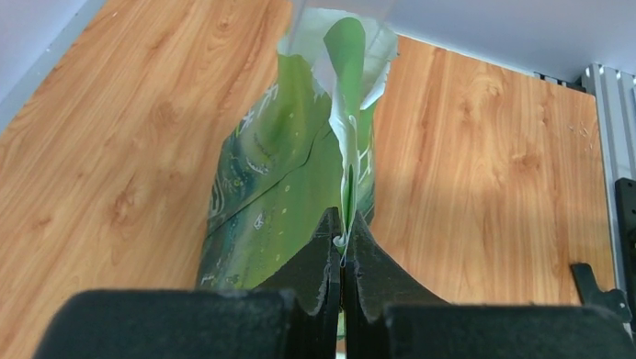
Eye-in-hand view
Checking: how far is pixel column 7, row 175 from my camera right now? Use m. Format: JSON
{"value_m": 0.420}
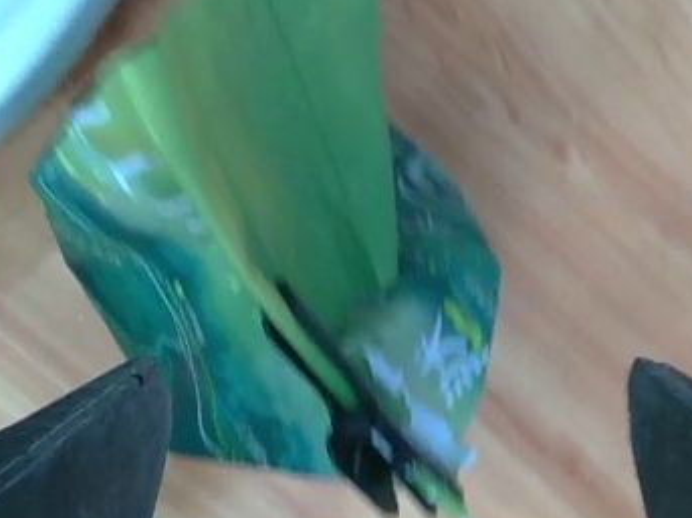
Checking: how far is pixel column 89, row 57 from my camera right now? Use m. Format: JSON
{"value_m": 0.415}
